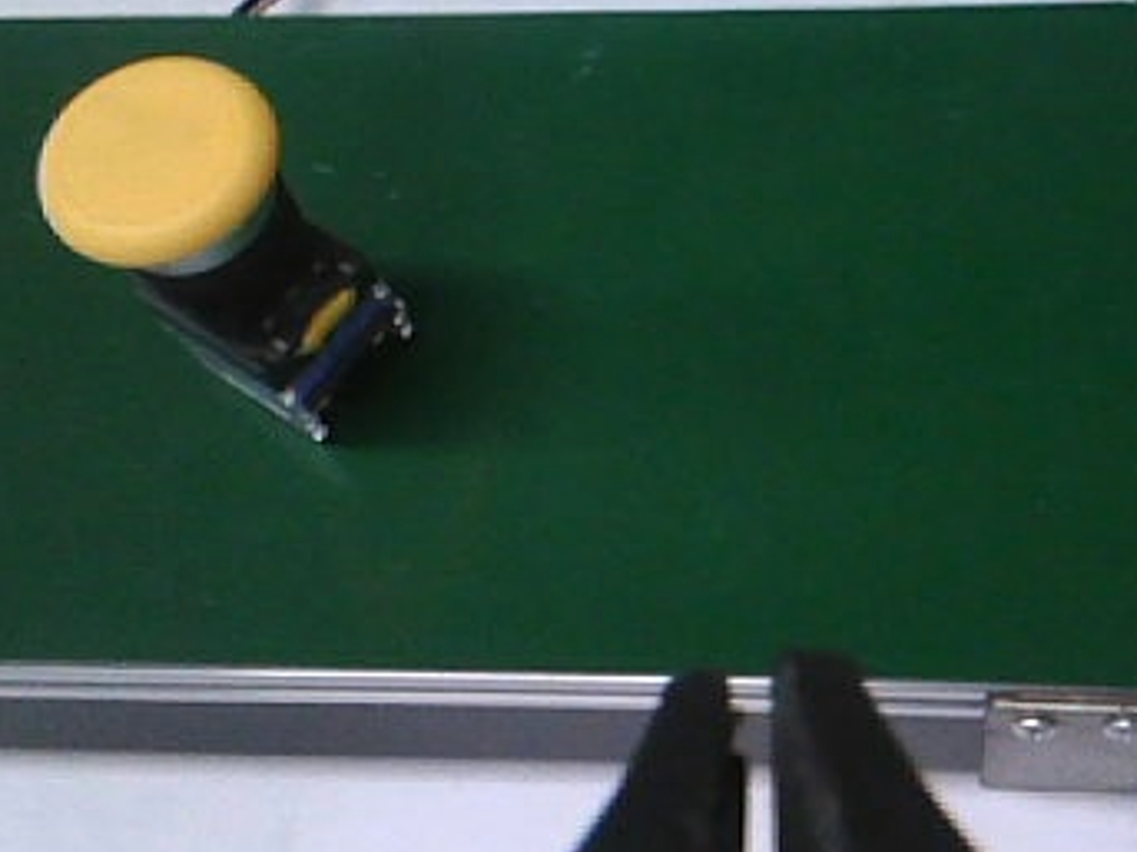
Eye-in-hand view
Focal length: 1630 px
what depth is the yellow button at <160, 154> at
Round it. about 10 in
